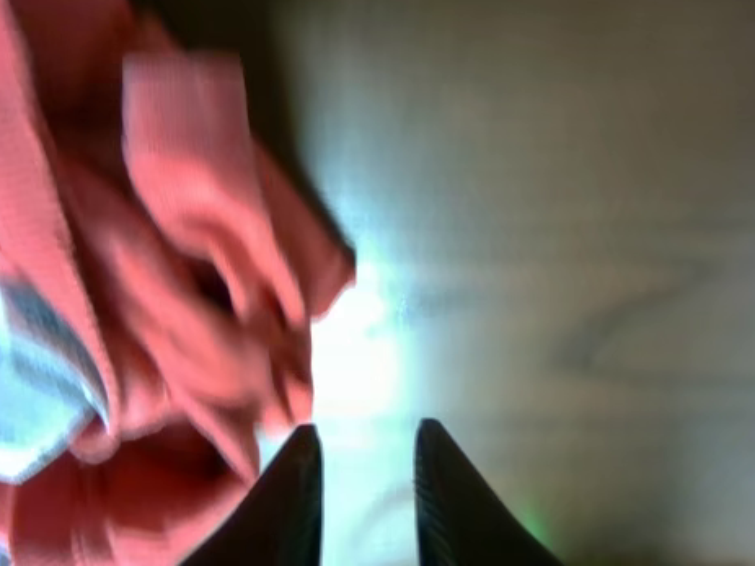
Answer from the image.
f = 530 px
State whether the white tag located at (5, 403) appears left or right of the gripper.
Hmm, left.

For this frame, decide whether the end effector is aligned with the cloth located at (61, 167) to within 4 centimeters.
no

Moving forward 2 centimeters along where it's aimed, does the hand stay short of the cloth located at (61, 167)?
yes

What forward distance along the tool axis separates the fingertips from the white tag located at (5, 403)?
That'd be 1.0 inches.

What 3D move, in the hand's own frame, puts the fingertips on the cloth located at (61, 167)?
It's 2.5 inches to the left, 1.8 inches up and 1.4 inches forward.

